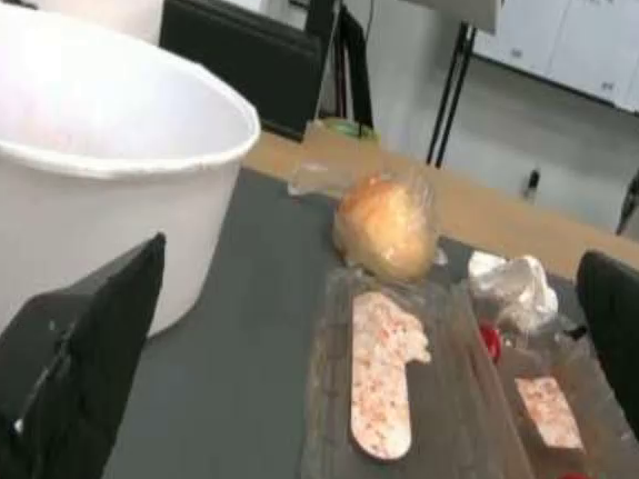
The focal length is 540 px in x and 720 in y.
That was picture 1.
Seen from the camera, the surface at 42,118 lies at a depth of 0.4 m.
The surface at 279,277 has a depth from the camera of 0.4 m.
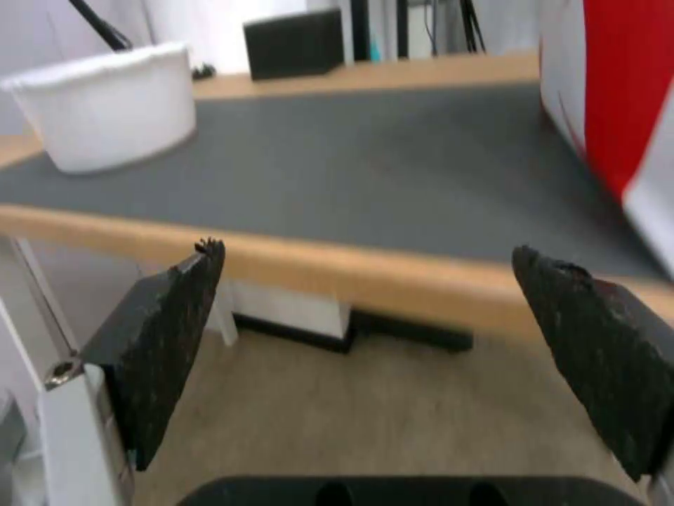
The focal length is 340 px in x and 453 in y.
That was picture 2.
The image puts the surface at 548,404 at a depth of 1.0 m.
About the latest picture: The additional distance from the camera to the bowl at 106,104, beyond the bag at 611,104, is 0.2 m.
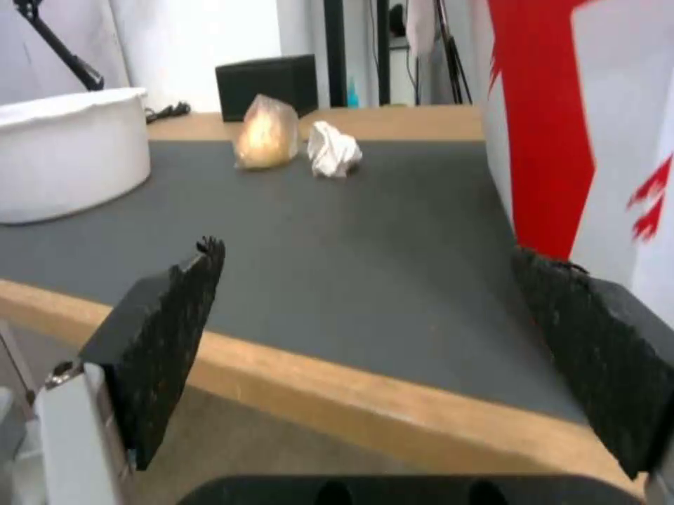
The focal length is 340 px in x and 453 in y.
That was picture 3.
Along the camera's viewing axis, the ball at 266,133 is 0.5 m out.
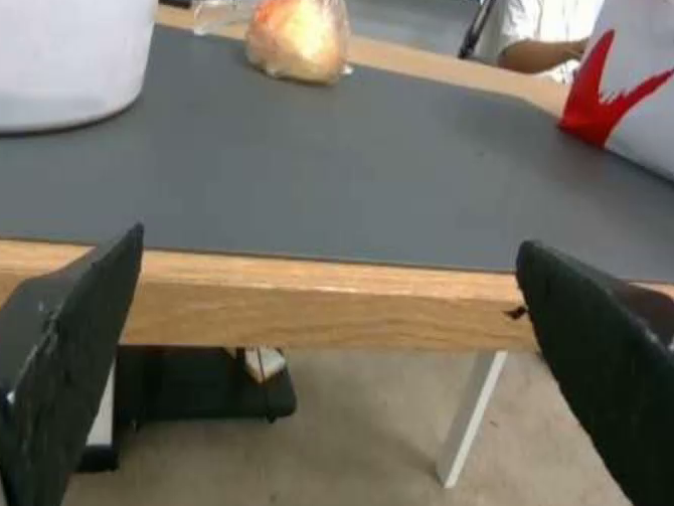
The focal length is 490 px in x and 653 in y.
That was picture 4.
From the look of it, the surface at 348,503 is 1.1 m from the camera.
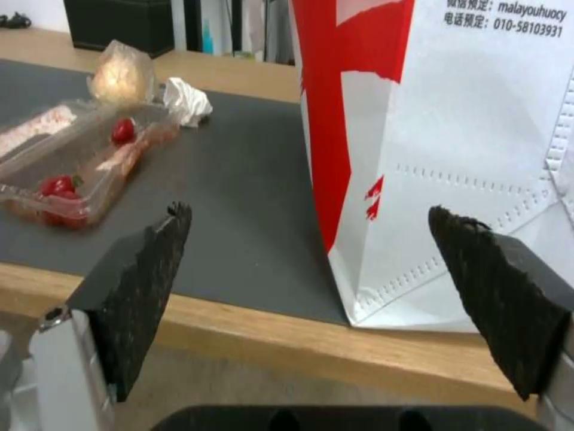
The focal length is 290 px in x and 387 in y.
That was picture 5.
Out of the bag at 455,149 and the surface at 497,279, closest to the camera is the surface at 497,279.
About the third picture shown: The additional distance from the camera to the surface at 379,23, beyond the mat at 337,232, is 1.0 m.
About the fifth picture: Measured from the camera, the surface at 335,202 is 0.2 m away.
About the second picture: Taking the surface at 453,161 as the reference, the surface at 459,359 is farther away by 0.8 m.
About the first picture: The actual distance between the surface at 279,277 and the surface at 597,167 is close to 3.2 m.
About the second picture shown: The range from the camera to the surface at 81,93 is 0.4 m.
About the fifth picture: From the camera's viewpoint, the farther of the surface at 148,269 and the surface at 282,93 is the surface at 282,93.
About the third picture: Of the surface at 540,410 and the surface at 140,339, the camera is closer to the surface at 140,339.
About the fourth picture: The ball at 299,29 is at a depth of 0.4 m.
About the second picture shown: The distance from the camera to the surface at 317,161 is 0.4 m.
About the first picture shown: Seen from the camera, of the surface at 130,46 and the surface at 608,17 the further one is the surface at 608,17.
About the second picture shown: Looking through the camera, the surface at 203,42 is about 1.0 m away.
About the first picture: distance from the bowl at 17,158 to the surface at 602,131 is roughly 3.3 m
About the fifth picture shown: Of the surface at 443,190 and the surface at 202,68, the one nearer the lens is the surface at 443,190.
